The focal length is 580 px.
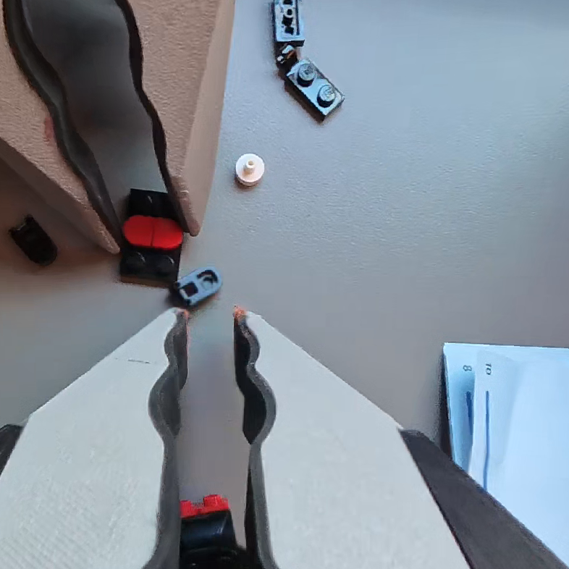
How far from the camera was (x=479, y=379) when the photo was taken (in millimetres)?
157

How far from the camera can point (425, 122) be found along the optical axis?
183mm

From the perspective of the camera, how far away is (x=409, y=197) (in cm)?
17.8

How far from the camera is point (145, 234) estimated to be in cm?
15.9

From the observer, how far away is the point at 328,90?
0.175 metres
